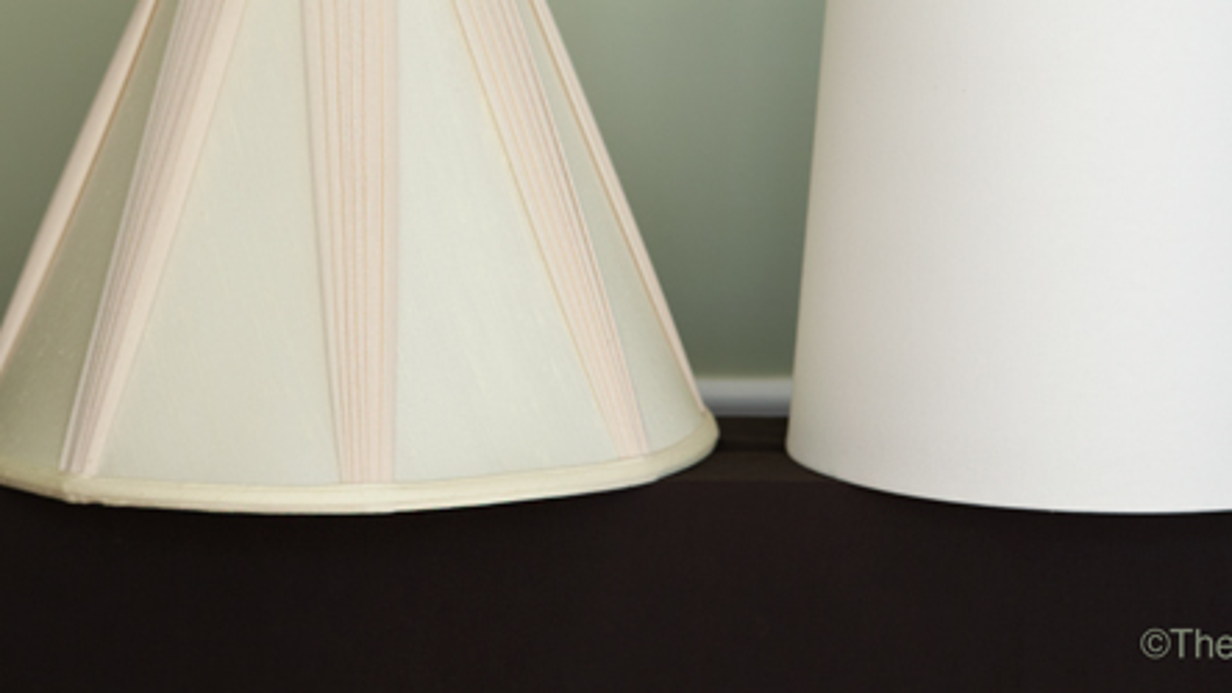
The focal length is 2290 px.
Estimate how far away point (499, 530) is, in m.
1.151
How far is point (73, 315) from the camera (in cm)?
111.0
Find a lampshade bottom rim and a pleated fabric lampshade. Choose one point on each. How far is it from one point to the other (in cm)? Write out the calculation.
Lampshade bottom rim: at (337, 491), depth ≈ 106.0 cm
Pleated fabric lampshade: at (335, 249), depth ≈ 107.4 cm
Gap in the image plane ≈ 11.2 cm
Depth gap = 107.4 - 106.0 = 1.4 cm
Total distance = √(gap in the image plane² + depth gap²) = √(11.2² + 1.4²) = 11.3 cm
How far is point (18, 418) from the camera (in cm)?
112.2
